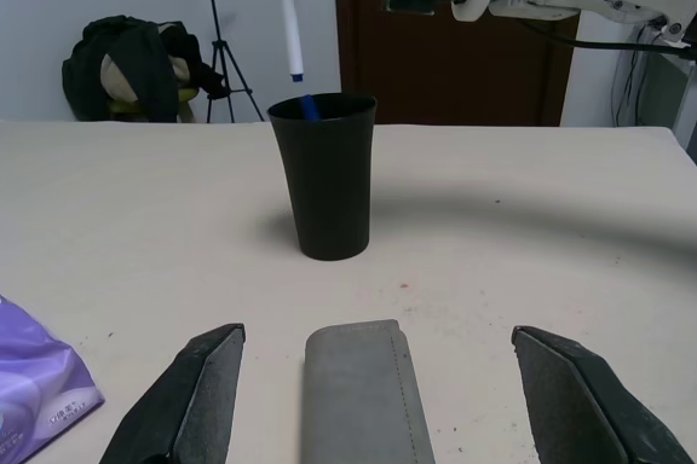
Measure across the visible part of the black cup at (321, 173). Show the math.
True size ~ 13.3 cm
Edges: (321, 93), (321, 260)
Size in the image = 260 - 93 = 167 px
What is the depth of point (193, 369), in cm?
9.2
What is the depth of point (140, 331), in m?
0.326
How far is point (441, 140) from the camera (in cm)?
61.2
